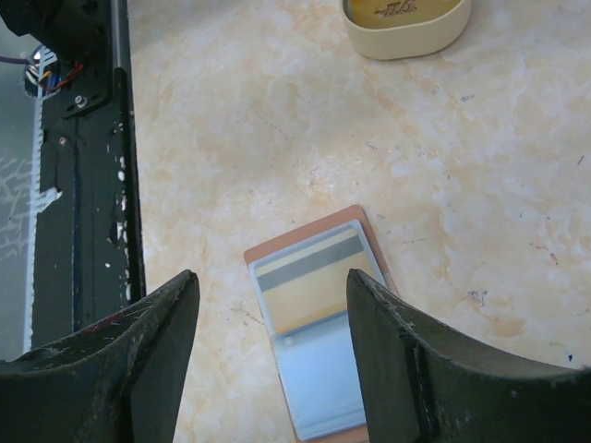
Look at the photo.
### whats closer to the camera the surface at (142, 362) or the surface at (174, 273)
surface at (142, 362)

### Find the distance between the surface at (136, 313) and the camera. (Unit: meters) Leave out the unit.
0.098

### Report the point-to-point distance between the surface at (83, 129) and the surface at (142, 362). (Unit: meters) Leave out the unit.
0.436

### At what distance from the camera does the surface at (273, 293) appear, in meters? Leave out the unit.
0.306

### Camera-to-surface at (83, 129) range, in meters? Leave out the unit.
0.445

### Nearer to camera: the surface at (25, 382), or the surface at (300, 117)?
surface at (25, 382)

